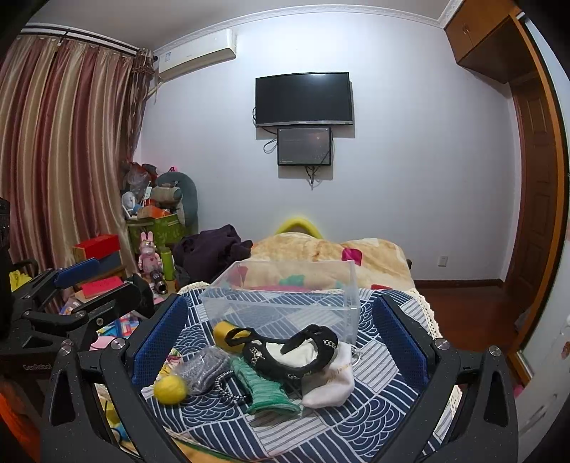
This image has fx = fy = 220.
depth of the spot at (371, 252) Approximately 2.9 feet
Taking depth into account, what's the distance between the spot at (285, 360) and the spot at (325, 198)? Approximately 4.9 feet
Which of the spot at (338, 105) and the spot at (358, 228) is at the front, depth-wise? The spot at (338, 105)
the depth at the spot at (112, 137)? Approximately 4.7 feet
